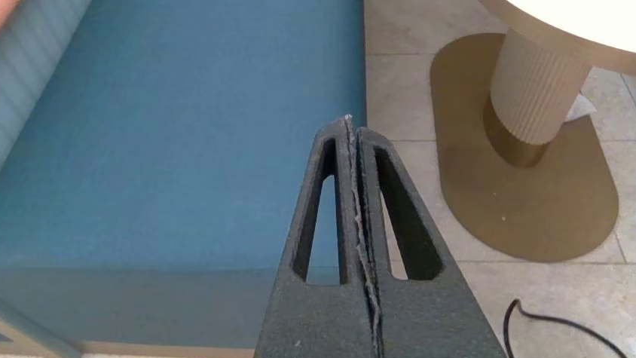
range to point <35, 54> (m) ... 0.828
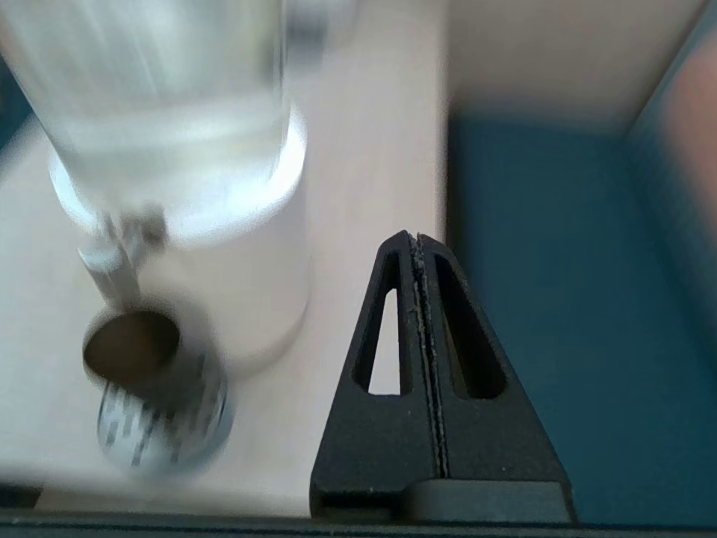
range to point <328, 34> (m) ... 1.000
